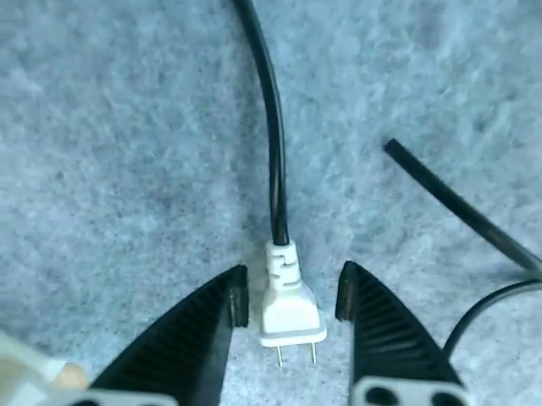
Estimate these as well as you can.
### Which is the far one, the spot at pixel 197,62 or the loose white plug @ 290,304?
Looks like the loose white plug @ 290,304.

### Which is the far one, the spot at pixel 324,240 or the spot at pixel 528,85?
Looks like the spot at pixel 324,240.

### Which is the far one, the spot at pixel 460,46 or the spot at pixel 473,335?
Looks like the spot at pixel 473,335.

